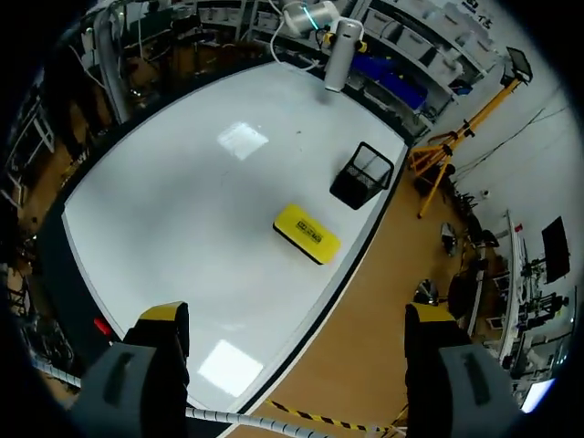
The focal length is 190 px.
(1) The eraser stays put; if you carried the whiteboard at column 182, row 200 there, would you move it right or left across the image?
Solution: right
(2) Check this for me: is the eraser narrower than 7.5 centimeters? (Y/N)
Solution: Y
